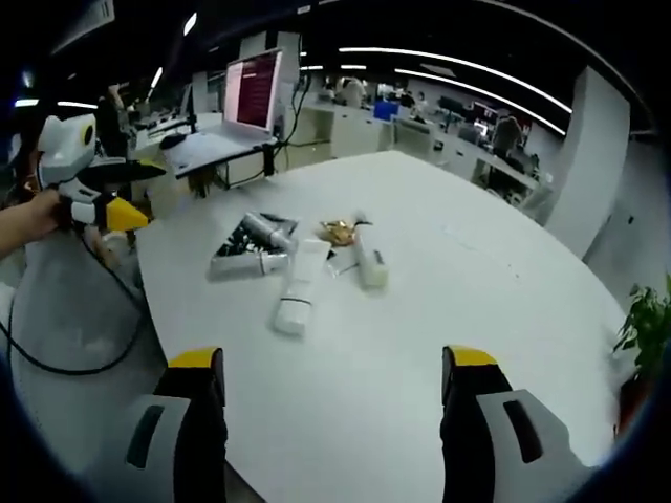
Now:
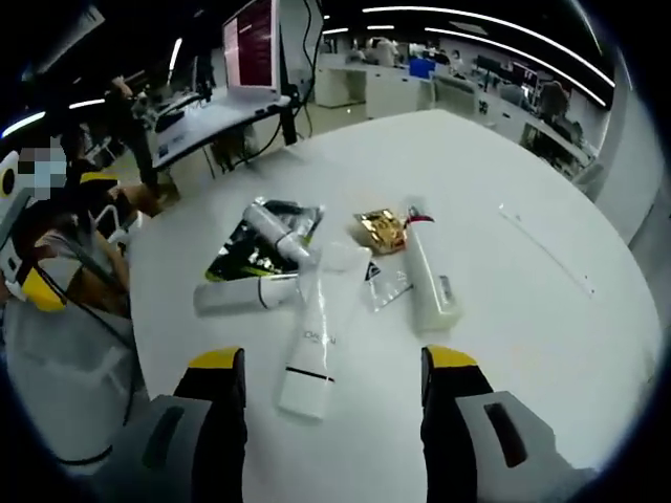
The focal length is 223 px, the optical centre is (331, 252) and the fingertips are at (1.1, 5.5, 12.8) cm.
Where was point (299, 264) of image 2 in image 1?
[284, 248]
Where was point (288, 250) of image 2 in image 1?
[277, 240]
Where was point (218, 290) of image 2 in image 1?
[229, 261]
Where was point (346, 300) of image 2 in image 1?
[316, 267]
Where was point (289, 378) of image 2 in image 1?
[283, 305]
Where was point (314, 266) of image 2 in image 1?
[294, 250]
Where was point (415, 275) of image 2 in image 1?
[360, 257]
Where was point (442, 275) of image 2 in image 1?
[376, 250]
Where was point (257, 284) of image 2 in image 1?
[259, 255]
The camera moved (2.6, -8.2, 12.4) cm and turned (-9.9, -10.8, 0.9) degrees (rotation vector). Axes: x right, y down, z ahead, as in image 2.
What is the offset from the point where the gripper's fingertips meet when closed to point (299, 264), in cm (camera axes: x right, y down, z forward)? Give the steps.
Same point in image 1: (284, 248)
Lens distortion: small
With the camera's turn undone = (284, 248) rotated by (9.9, 10.8, -0.9) degrees = (326, 210)
Parallax in y = 210 - 264 = -54 px
Pixels from centre = 210 - 252 = -42 px
Depth = (focal length * move down - pixels from centre * move ahead) / parallax = (223 * (-8.2) - (-42) * 12.4) / (-54) = (-1828.6 - (-520.8)) / (-54) = -1307.8 / (-54) = 24.2 cm
Right of the camera = (x - centre x) * depth / focal length = (299 - 331) * 24.2 / 223 = -3.5 cm
Down from the camera = (y - centre y) * depth / focal length = (264 - 252) * 24.2 / 223 = 1.3 cm
From the fingertips = (right, down, depth) - fingertips = (-3.5, 1.3, 24.2) - (1.1, 5.5, 12.8) = (-4.6, -4.2, 11.4) cm
Between the fingers? no
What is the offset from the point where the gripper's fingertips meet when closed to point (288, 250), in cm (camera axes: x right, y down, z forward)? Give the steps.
Same point in image 1: (277, 240)
Lens distortion: small
With the camera's turn undone = (277, 240) rotated by (9.9, 10.8, -0.9) degrees = (319, 202)
Parallax in y = 202 - 250 = -48 px
Pixels from centre = 202 - 252 = -50 px
Depth = (focal length * move down - pixels from centre * move ahead) / parallax = (223 * (-8.2) - (-50) * 12.4) / (-48) = (-1828.6 - (-620)) / (-48) = -1208.6 / (-48) = 25.2 cm
Right of the camera = (x - centre x) * depth / focal length = (288 - 331) * 25.2 / 223 = -4.9 cm
Down from the camera = (y - centre y) * depth / focal length = (250 - 252) * 25.2 / 223 = -0.2 cm
From the fingertips = (right, down, depth) - fingertips = (-4.9, -0.2, 25.2) - (1.1, 5.5, 12.8) = (-6.0, -5.7, 12.4) cm
Between the fingers? no
